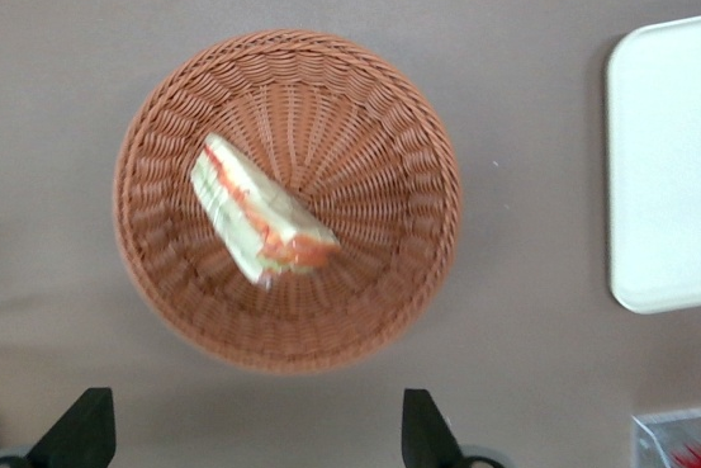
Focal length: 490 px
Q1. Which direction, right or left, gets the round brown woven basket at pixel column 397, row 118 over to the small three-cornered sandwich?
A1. left

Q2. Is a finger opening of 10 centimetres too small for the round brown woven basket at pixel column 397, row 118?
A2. yes

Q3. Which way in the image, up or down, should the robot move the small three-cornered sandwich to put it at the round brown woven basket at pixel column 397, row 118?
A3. up

